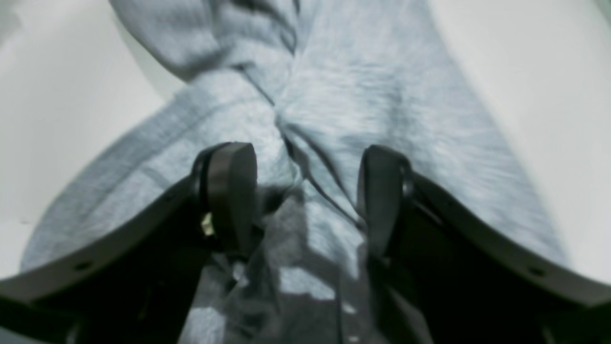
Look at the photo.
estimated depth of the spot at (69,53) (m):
0.164
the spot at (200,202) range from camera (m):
0.080
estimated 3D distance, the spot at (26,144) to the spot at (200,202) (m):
0.158
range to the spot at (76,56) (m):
0.164
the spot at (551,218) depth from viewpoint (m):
0.202
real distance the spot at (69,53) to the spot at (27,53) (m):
0.025
